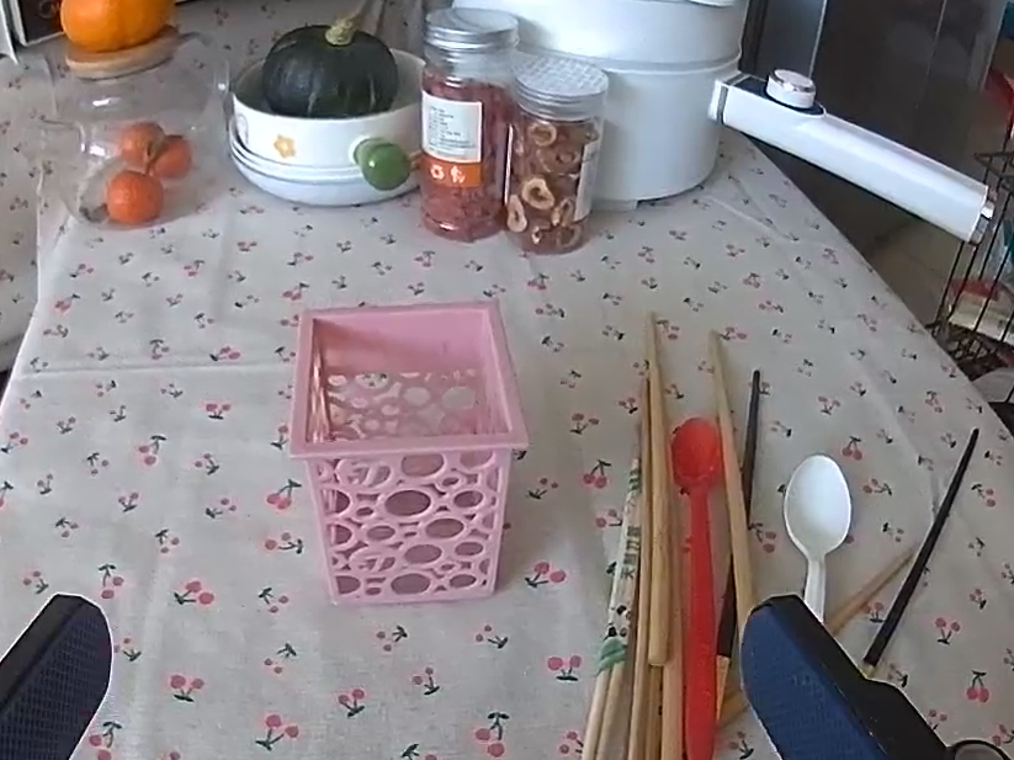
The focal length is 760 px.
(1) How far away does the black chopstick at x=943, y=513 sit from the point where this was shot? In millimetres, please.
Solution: 332 mm
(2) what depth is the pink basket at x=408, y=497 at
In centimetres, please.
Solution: 26.3 cm
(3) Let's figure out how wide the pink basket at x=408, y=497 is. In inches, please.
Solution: 2.8 in
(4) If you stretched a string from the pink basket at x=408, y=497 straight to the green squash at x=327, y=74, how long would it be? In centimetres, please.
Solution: 35.0 cm
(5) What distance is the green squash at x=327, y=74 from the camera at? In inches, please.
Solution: 19.4 in
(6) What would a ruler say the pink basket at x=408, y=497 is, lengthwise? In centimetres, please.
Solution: 12.1 cm
